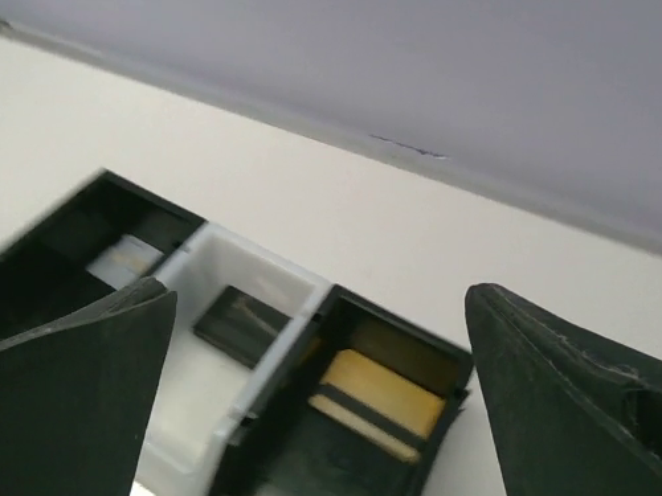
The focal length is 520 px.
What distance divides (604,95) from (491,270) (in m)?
0.194

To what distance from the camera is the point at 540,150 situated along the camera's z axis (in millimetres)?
552

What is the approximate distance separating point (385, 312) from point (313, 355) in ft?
0.207

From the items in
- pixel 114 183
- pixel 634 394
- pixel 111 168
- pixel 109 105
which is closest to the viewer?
pixel 634 394

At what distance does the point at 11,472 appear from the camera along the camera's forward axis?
0.075 meters

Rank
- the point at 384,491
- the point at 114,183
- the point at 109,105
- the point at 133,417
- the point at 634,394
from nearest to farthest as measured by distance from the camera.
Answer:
1. the point at 634,394
2. the point at 133,417
3. the point at 384,491
4. the point at 114,183
5. the point at 109,105

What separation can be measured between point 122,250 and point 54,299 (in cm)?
7.2

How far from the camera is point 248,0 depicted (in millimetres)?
568

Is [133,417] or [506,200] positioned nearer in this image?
[133,417]

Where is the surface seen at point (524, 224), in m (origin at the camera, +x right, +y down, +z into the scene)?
(0.211, -0.026, 0.566)

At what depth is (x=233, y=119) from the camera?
0.644m

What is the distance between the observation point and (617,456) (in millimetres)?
76

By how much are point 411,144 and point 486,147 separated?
9.0cm

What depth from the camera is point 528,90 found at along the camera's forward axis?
0.505 metres

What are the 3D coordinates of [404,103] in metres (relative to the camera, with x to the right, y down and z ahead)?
(0.083, -0.164, 0.583)

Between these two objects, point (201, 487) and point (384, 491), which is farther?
point (384, 491)

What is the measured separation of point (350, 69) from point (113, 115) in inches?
11.75

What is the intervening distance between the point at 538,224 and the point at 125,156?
0.470 metres

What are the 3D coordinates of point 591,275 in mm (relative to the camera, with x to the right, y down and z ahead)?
(263, 28, 526)

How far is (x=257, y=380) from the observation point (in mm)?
354

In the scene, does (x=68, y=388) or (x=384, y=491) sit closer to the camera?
(x=68, y=388)

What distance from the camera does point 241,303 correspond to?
46.0 cm

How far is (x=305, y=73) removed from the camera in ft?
2.003
